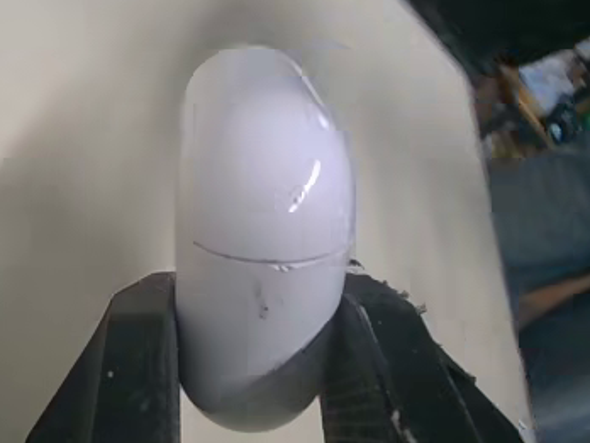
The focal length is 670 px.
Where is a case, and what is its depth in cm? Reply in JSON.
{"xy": [265, 241], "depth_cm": 6.9}
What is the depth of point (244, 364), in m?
0.076
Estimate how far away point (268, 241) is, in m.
0.069
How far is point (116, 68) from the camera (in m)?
0.194
